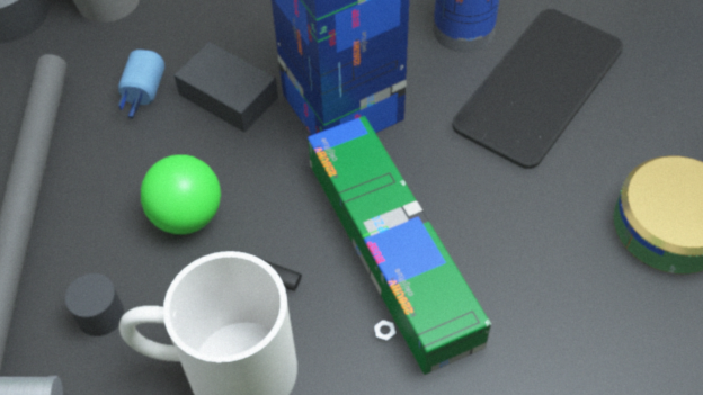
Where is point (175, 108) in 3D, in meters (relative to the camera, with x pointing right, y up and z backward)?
(-0.146, 0.074, -0.775)

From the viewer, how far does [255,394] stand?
0.593 meters

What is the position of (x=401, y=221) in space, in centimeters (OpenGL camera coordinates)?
(3.5, -1.7, -66.4)

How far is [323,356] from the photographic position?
650 millimetres

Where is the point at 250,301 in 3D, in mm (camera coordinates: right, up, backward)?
(-68, -70, -632)

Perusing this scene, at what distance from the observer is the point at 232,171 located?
29.07 inches

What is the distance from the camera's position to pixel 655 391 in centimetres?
63.1

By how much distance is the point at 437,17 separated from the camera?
0.791m

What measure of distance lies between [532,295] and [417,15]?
0.287 meters

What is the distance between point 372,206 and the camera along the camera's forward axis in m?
0.671

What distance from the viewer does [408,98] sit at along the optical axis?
77.6 centimetres

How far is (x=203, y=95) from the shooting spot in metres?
0.755

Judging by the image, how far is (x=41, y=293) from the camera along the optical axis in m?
0.681
